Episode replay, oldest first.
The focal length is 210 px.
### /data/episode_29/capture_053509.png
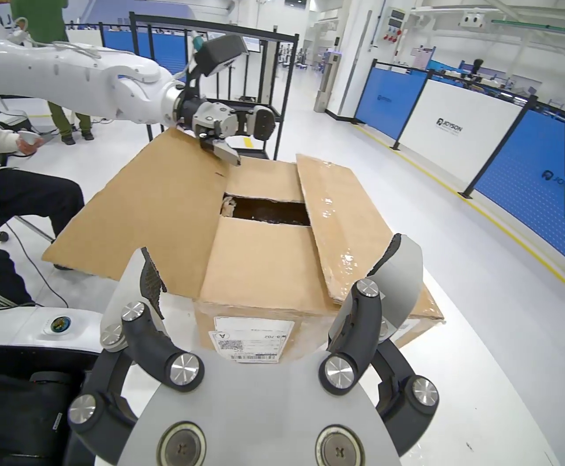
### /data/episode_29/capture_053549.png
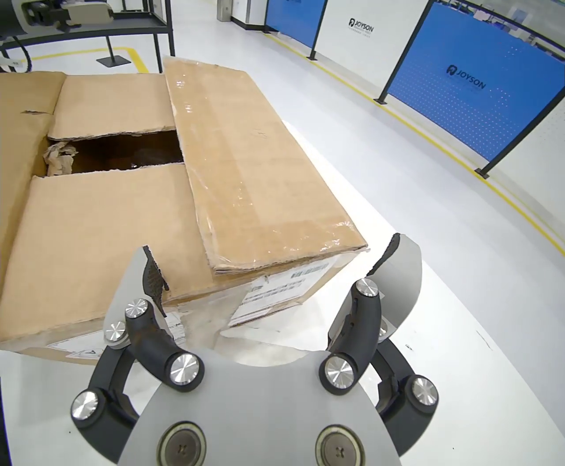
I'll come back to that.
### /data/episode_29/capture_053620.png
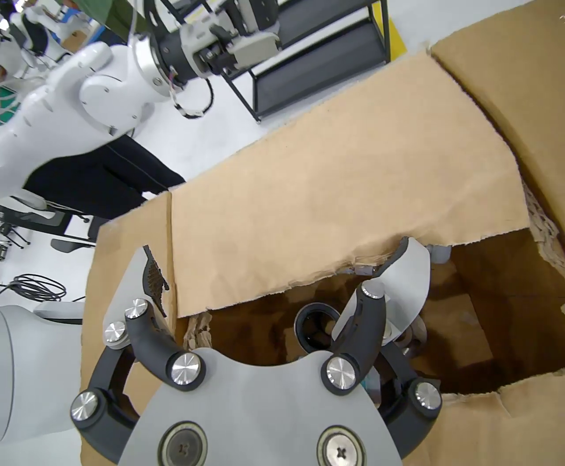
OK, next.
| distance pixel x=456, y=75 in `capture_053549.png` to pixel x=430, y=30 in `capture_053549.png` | 553mm. |
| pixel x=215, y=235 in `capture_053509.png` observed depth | 254mm. |
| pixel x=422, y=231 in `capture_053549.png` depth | 1364mm. |
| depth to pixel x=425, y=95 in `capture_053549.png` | 2199mm. |
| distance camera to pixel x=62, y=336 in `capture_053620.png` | 346mm. |
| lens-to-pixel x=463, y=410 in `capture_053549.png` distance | 250mm. |
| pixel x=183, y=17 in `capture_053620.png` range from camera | 811mm. |
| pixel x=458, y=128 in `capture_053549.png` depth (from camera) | 2043mm. |
